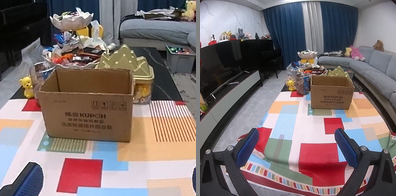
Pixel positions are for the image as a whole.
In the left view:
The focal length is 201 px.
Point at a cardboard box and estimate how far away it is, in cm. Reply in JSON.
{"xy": [87, 110], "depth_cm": 48.3}
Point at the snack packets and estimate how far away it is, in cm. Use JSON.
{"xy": [76, 56], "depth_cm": 78.0}
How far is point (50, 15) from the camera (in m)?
2.603
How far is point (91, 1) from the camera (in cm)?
255.8
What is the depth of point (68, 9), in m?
2.583
